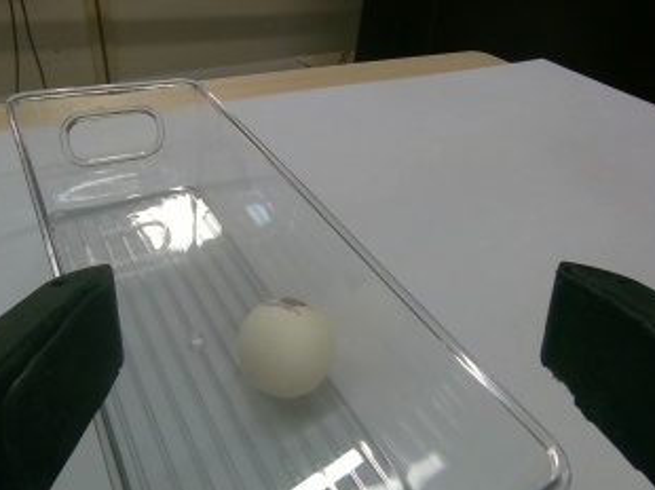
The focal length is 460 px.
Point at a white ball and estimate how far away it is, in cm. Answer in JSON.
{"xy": [286, 338], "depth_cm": 17.5}
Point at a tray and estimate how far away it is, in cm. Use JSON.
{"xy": [172, 201], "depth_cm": 29.6}
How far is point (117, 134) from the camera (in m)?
0.281
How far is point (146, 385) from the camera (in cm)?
19.8
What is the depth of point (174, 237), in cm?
27.1
